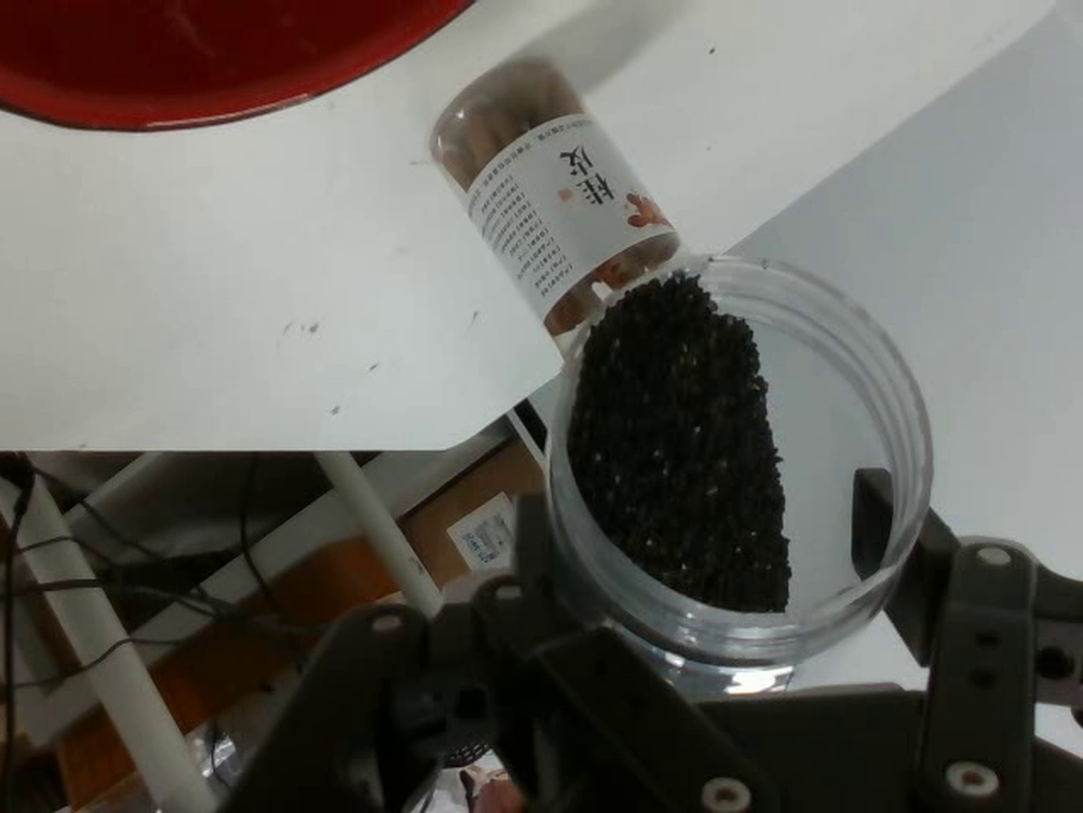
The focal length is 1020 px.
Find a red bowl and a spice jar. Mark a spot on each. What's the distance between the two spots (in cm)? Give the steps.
Red bowl: pixel (85, 63), depth: about 19.6 cm
Spice jar: pixel (554, 199), depth: about 37.4 cm
Gap in the image plane: about 9.1 cm
Depth gap = 37.4 - 19.6 = 17.8 cm
Straight-line distance = sqrt(gap in the image plane^2 + depth gap^2) = sqrt(9.1^2 + 17.8^2) = 20.0 cm
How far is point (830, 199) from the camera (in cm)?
97.3
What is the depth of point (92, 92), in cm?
19.6
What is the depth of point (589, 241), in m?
0.370
